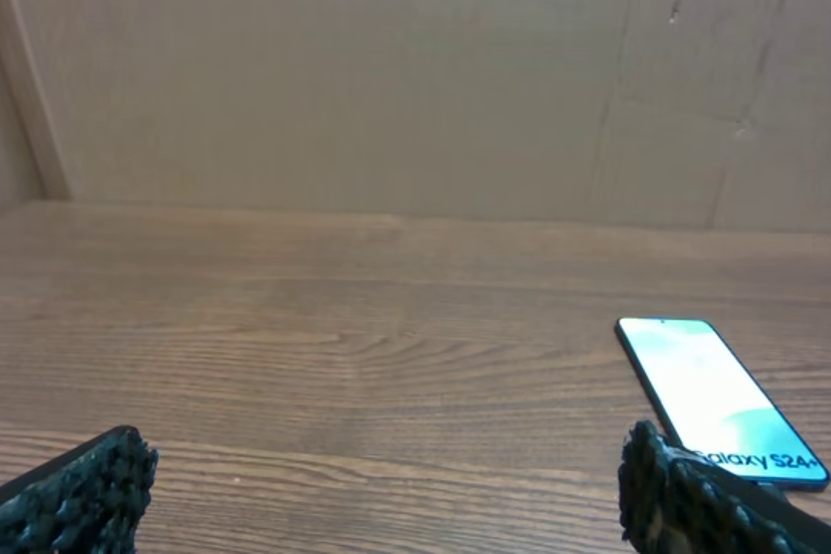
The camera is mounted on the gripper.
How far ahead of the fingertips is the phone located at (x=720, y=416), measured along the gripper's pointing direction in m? roughly 0.178 m
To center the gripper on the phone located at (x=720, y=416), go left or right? right
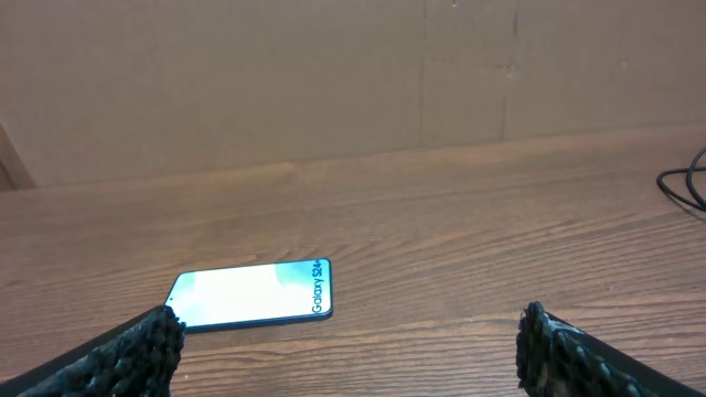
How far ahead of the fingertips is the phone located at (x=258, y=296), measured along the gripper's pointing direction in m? roughly 0.192 m
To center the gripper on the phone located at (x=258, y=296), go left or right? left
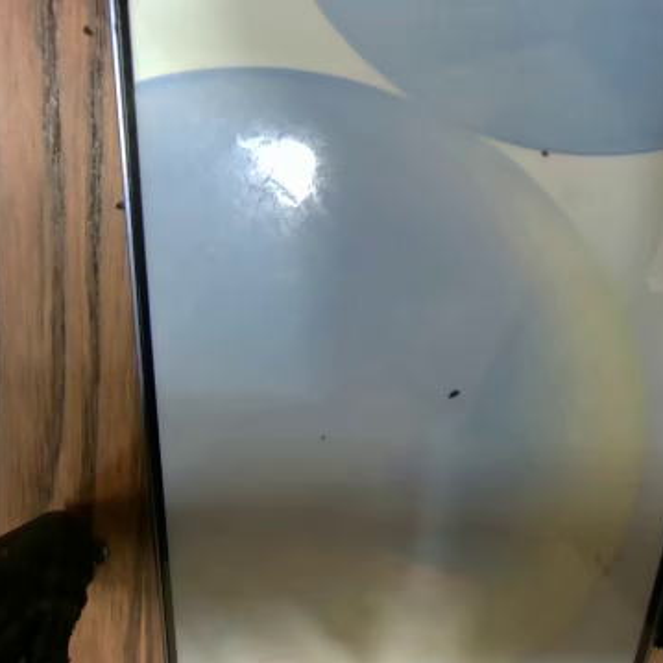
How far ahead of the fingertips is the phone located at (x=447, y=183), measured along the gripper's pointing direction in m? roughly 0.007 m
